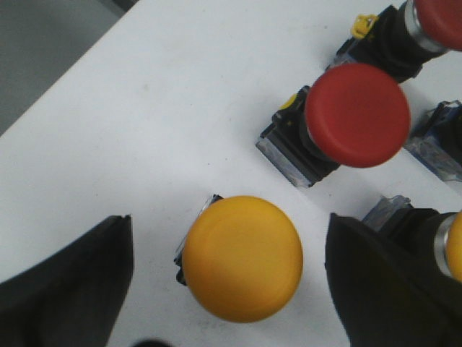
<question>Which direction, left or right, would the yellow button @ 242,256 need to go to end up on the other side of the red button @ 356,108 as seen by the camera?
A: left B: right</question>
<answer>B</answer>
<question>If the photo were cut vertically halfway between the red button @ 356,108 and the yellow button @ 242,256, would the red button @ 356,108 be on the left or right piece?
A: right B: left</question>
<answer>A</answer>
